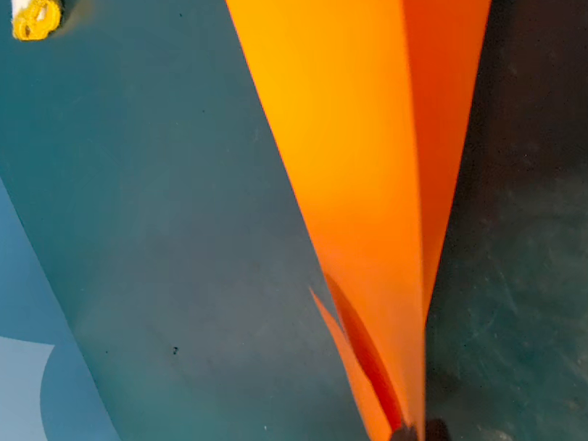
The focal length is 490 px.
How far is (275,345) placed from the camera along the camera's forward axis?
0.915 feet

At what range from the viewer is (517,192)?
0.424 feet

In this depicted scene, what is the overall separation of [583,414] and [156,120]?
0.245 meters

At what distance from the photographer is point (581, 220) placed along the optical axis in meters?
0.117

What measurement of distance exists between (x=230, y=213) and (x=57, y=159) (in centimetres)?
25.9

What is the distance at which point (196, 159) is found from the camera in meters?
0.270

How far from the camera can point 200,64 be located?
234 millimetres

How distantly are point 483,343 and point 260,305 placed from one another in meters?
0.140

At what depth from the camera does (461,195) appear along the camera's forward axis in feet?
0.474

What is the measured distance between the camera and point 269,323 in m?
0.275

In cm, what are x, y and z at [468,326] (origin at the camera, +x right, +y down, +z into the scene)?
(6.0, 3.4, 16.2)

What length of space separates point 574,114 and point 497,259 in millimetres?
50

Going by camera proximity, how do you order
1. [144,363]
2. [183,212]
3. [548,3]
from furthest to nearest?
[144,363] → [183,212] → [548,3]

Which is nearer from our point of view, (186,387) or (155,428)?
(186,387)

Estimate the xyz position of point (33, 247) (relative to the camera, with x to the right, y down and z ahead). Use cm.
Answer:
(-30.0, 2.6, 67.6)

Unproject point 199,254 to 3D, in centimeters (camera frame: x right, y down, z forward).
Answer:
(-5.2, 1.7, 31.2)

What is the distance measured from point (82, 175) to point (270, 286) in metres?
0.233

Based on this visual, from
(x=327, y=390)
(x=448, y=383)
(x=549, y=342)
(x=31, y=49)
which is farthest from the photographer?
(x=31, y=49)

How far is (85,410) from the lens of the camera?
27.89 inches

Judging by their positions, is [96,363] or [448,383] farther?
[96,363]

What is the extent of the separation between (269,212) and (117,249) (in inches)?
9.20

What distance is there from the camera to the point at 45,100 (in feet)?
1.406

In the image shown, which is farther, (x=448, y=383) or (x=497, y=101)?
(x=448, y=383)
